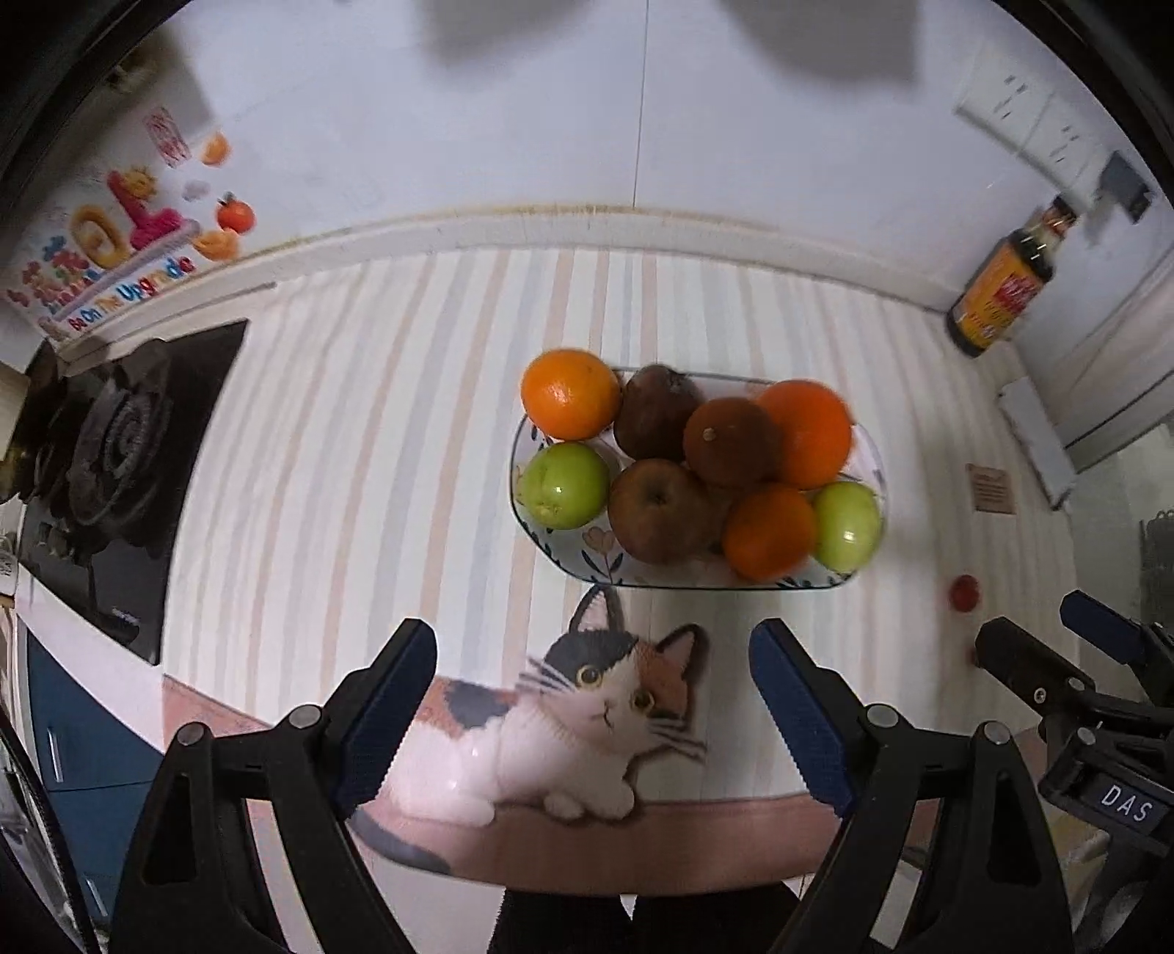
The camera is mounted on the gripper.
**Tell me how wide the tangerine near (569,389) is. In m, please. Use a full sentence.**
A grasp on the tangerine near (569,389) requires a jaw opening of about 0.062 m.

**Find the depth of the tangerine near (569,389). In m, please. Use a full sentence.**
Looking through the camera, the tangerine near (569,389) is about 0.267 m away.

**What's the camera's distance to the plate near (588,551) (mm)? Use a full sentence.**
The depth of the plate near (588,551) is 297 mm.

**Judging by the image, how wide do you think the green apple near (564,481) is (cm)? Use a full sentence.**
The green apple near (564,481) is approximately 5.5 cm in width.

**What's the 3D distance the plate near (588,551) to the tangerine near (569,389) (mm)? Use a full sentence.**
Measured in 3D, the distance from the plate near (588,551) to the tangerine near (569,389) is 106 mm.

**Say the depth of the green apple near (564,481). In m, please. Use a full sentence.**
From where the picture was taken, the green apple near (564,481) is about 0.263 m away.

